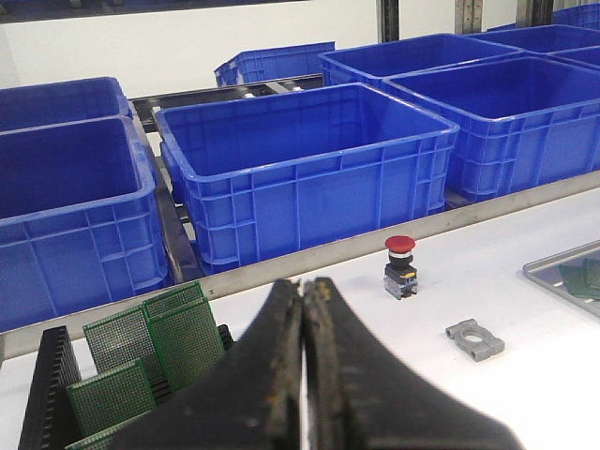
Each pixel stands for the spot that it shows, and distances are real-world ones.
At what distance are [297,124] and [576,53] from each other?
719 millimetres

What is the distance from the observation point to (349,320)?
9.7 cm

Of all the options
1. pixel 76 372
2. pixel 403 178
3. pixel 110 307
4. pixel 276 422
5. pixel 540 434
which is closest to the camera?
pixel 276 422

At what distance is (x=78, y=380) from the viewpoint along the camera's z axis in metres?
0.46

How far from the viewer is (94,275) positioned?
576 millimetres

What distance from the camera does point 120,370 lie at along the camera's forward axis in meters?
0.39

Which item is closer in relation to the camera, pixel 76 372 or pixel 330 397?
pixel 330 397

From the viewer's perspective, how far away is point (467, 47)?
128.4 cm

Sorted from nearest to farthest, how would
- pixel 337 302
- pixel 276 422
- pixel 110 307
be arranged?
pixel 276 422, pixel 337 302, pixel 110 307

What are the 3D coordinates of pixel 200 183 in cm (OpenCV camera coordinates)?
(-12.6, -2.6, 57.6)

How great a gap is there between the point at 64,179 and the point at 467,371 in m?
0.70

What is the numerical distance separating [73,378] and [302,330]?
0.42 metres

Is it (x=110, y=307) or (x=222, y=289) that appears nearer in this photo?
(x=110, y=307)

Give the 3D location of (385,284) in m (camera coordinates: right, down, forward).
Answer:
(0.116, 0.109, 0.627)

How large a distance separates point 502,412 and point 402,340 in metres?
0.13

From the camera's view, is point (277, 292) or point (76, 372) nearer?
point (277, 292)

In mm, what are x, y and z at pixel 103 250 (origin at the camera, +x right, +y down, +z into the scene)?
(-241, 57, 565)

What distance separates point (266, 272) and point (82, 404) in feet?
1.06

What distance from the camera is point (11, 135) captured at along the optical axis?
0.75 m

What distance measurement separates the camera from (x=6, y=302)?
21.56 inches

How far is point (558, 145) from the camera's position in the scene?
2.692 ft

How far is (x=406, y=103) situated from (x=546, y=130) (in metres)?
0.24

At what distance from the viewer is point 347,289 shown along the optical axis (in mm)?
643
